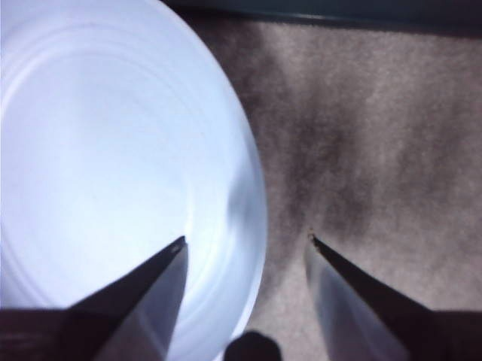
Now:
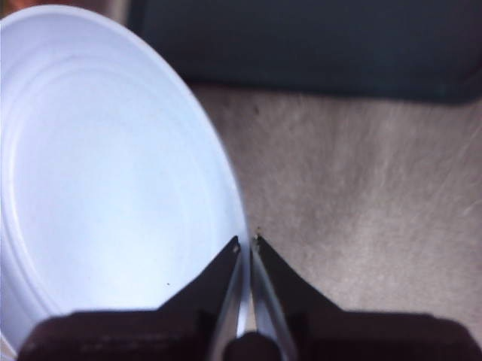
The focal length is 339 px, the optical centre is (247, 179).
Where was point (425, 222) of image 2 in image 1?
[460, 242]
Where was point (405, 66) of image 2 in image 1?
out of view
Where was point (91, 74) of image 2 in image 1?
out of view
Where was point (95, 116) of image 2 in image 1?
out of view
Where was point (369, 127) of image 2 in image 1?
[377, 79]
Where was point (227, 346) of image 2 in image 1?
on the gripper
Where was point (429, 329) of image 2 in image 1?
on the gripper
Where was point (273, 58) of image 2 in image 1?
out of view
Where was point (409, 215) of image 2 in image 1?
[434, 230]
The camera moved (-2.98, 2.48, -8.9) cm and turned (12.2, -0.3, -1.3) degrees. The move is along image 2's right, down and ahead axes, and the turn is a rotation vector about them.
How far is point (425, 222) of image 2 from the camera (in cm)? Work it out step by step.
Match in image 1: (460, 242)
Lens distortion: small
Without the rotation = (460, 242) rotated by (-12.2, 0.3, 1.3) degrees = (475, 327)
Disparity in y = 327 - 222 = 105 px
Pixels from centre = 327 - 179 = 148 px
Depth = (focal length * move down - pixels from centre * move ahead) / disparity = (339 * 2.48 - 148 * (-8.9)) / 105 = (840.72 - (-1317.2)) / 105 = 2157.92 / 105 = 20.6 cm
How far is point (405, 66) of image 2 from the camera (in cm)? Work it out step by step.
Match in image 1: out of view, so can't triangulate
Estimated depth ≈ 20.8 cm
